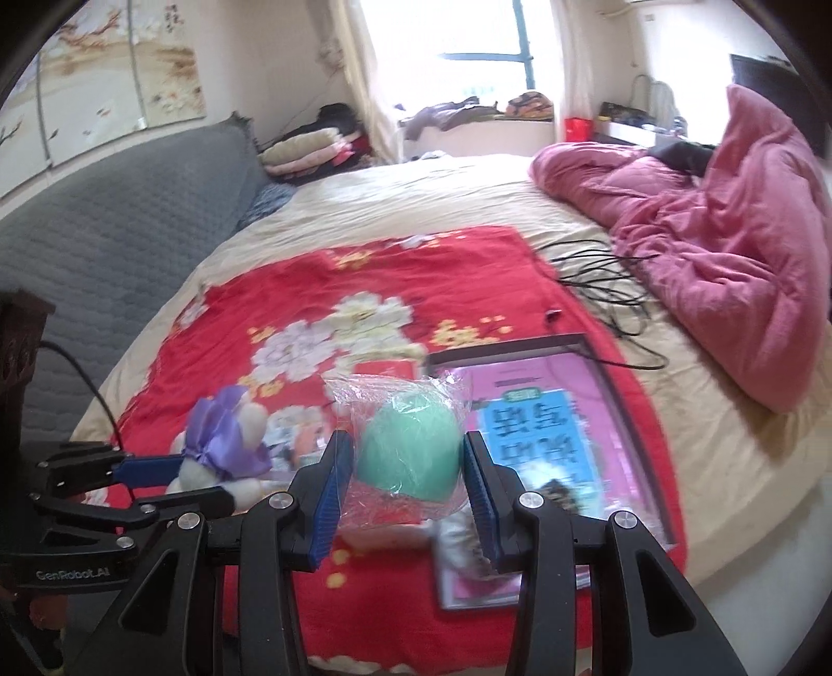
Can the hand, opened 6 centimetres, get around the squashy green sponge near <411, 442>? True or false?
true
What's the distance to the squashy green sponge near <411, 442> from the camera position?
Approximately 4.2 inches.
